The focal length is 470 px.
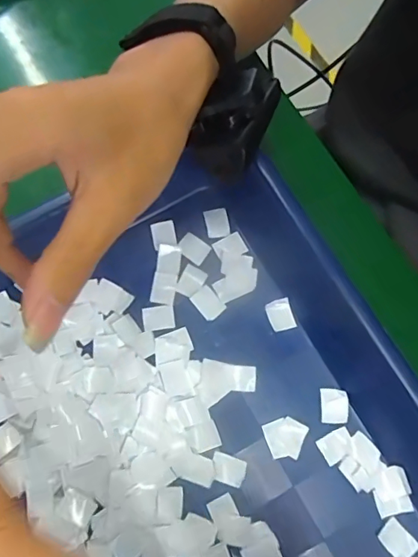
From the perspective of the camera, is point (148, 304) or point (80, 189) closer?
point (80, 189)

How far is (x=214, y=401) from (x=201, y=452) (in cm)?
3.0

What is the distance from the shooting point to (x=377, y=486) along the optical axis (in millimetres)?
298

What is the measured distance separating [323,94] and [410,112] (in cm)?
24.9

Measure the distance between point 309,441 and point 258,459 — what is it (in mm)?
32

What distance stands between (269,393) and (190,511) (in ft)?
0.27

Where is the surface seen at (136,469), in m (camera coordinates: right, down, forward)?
(-0.045, 0.110, 0.282)

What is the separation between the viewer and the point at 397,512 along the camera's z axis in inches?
11.69

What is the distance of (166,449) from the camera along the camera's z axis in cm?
28.3

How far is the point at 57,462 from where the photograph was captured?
0.892ft

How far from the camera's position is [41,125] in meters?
0.15

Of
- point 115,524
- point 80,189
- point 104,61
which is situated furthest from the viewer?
point 104,61

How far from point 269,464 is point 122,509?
0.09 meters

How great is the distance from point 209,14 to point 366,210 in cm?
24.1

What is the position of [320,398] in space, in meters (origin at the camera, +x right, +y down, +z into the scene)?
(0.064, 0.072, 0.307)

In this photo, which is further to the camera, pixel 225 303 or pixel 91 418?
pixel 225 303

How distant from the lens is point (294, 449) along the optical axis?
296 mm

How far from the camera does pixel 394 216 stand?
1.223 feet

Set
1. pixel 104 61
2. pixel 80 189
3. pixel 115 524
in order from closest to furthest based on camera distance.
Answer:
pixel 80 189 < pixel 115 524 < pixel 104 61

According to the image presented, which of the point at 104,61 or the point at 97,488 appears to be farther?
the point at 104,61

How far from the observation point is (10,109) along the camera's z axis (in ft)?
0.47

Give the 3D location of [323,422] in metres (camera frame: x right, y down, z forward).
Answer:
(0.065, 0.085, 0.304)

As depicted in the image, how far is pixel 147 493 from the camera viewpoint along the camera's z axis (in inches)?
11.08
